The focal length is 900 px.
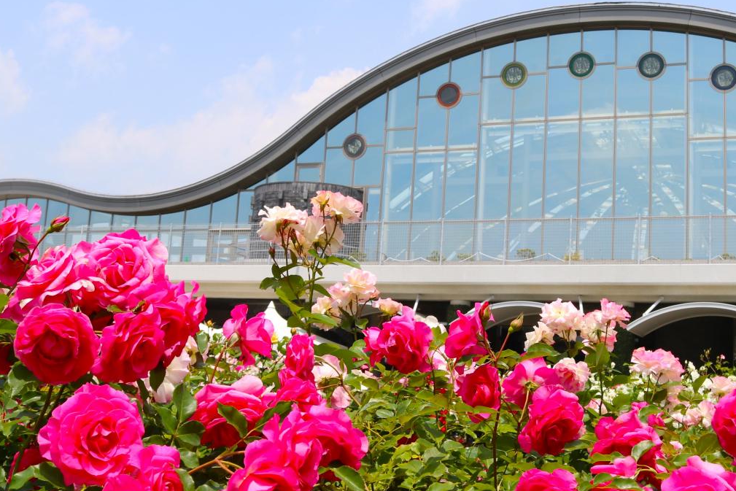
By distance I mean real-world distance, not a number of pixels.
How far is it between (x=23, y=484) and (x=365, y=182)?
24524 millimetres

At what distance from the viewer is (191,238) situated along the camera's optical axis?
896 inches

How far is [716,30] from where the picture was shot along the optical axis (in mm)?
23254

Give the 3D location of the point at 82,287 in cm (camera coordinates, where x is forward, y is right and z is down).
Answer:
(167, -51, 7)

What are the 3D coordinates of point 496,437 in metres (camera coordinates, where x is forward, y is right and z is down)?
(2.17, 0.31, 0.47)

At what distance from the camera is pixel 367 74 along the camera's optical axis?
2632 centimetres

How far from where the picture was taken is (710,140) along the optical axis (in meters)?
22.7

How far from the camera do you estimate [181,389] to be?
5.82 ft

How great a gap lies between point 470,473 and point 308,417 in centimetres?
67

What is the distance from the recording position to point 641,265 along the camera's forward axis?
58.0 feet

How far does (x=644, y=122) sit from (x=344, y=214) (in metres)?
22.4

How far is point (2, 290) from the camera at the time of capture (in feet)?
7.45

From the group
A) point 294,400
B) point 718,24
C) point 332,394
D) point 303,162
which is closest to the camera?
point 294,400

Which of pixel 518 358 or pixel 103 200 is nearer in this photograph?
pixel 518 358

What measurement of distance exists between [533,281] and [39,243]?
1685cm

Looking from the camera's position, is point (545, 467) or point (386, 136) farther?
point (386, 136)

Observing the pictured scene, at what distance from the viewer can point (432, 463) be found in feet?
6.77

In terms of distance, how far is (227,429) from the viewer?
179cm

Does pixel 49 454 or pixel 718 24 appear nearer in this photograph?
pixel 49 454

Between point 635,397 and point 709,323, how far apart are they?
20924 mm

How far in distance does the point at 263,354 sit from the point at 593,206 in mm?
22107

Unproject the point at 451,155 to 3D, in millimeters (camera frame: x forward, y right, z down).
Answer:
(25254, 2380, -2564)

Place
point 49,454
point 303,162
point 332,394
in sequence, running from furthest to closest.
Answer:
1. point 303,162
2. point 332,394
3. point 49,454
